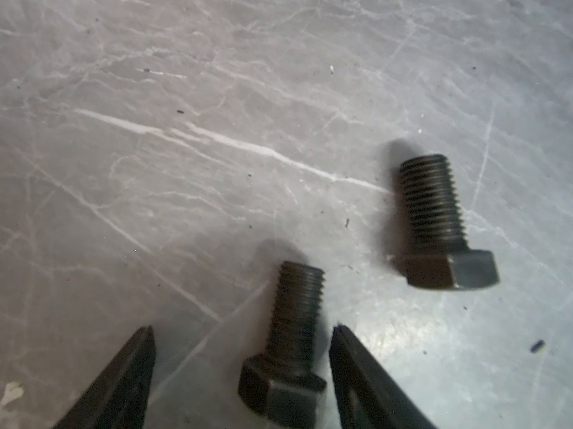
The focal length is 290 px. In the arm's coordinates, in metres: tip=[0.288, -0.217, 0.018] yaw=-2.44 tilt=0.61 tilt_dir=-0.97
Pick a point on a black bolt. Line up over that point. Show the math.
Black bolt: pixel (441, 262)
Where the gripper would land: (241, 345)
Error right in the picture ≈ 0.059 m
Error up in the picture ≈ 0.026 m
Picture right, in the arm's axes = (cos(yaw), sin(yaw)) = (cos(-2.44), sin(-2.44)) = (-0.764, -0.645)
Picture up, in the arm's axes = (-sin(yaw), cos(yaw)) = (0.645, -0.764)
Move = error right × picture right + error up × picture up = 0.059 × (-0.764, -0.645) + 0.026 × (0.645, -0.764) = (-0.028, -0.058) m
Goal = tip + move = (0.288, -0.217) + (-0.028, -0.058) = (0.260, -0.275) m
Distance to move = √((-0.028)² + (-0.058)²) = 0.064 m
Already lined up (within 0.02 m)? 0.064 ≥ 0.02, so no
